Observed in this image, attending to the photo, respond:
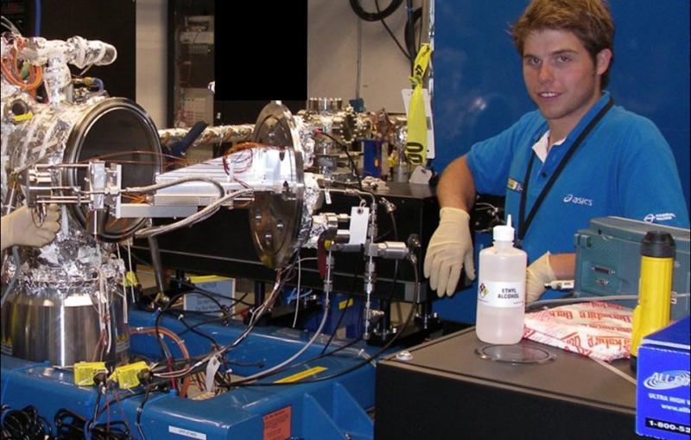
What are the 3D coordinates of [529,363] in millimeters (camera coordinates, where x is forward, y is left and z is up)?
(1198, -251, -196)

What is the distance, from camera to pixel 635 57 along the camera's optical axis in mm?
2250

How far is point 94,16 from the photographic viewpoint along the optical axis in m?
3.25

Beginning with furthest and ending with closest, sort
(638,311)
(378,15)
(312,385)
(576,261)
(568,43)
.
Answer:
(378,15) → (568,43) → (312,385) → (576,261) → (638,311)

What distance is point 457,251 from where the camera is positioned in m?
2.09

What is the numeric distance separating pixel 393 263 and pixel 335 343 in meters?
0.24

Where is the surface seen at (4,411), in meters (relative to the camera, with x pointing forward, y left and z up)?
(1.72, 0.67, -0.38)

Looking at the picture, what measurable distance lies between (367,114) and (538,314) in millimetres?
1805

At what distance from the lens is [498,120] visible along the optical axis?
2604 mm

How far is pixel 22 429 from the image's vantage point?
1675mm

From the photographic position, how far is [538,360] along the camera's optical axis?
121 centimetres

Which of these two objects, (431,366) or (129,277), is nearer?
(431,366)

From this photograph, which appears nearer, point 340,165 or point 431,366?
point 431,366

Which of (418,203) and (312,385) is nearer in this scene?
(312,385)

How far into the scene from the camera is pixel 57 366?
1.77m

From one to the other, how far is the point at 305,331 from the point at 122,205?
34.4 inches

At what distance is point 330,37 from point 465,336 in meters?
4.07

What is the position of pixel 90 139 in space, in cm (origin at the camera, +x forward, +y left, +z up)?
(164, 48, 15)

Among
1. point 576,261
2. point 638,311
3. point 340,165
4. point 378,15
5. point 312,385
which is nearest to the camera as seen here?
point 638,311

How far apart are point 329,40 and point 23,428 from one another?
3.86m

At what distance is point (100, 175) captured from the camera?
1435 mm

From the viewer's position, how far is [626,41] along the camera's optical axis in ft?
7.39

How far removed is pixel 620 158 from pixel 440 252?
1.53 ft
